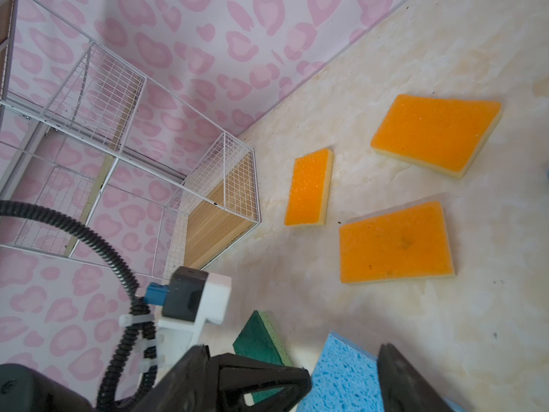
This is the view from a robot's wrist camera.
(1) Along its longest axis, how long is the close orange sponge seen at column 307, row 206? Report lengths in inches.
Solution: 4.4 inches
(2) What's the 3D distance the green sponge seen at column 256, row 344 to the close orange sponge seen at column 307, row 206? Report lengths in inches.
Solution: 8.1 inches
